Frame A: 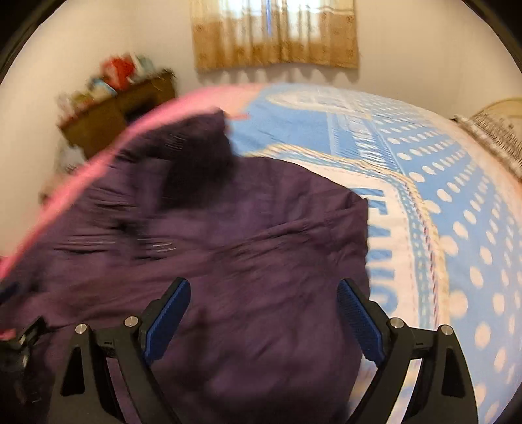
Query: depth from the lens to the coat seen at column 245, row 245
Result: 16.8 cm
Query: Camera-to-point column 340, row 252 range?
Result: 15.2 cm
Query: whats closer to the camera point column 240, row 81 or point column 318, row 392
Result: point column 318, row 392
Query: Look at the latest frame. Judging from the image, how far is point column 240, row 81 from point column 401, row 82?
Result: 138.1 cm
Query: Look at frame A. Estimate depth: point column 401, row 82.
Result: 100.6 cm
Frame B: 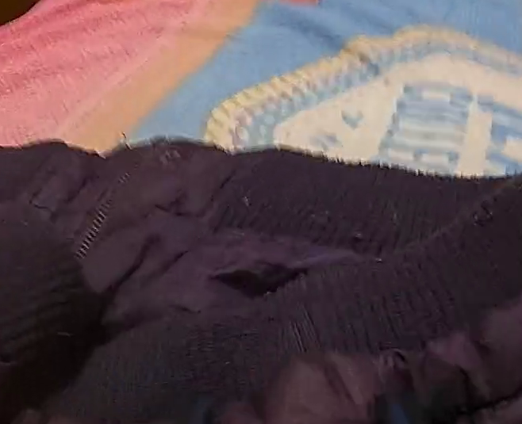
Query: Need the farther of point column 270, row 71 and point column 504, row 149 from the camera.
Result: point column 270, row 71
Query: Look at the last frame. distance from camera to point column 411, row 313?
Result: 12.2 cm
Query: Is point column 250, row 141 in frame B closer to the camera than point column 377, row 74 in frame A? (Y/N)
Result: Y
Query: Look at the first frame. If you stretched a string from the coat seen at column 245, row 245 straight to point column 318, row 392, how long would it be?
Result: 12.7 cm
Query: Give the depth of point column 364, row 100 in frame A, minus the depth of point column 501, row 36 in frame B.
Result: 22.7 cm
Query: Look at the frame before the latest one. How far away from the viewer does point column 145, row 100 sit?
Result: 131.3 cm
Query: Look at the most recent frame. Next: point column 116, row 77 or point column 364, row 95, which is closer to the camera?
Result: point column 364, row 95
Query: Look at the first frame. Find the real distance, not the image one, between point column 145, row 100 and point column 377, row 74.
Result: 195.0 cm
